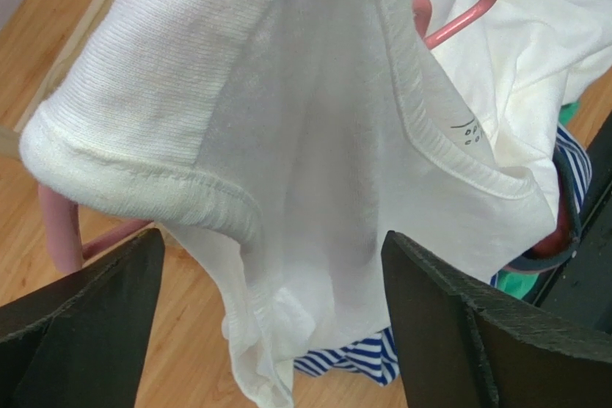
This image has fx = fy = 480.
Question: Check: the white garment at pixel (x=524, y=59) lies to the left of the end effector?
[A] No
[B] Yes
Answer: [A]

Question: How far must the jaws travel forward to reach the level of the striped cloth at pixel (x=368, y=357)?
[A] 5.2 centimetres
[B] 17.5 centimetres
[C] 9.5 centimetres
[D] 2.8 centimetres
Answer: [A]

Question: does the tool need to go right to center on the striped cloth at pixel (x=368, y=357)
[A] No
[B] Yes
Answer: [B]

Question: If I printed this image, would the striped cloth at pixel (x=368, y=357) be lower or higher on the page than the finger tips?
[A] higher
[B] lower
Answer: [B]

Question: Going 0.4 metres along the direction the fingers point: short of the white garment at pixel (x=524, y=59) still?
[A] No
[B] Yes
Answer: [A]

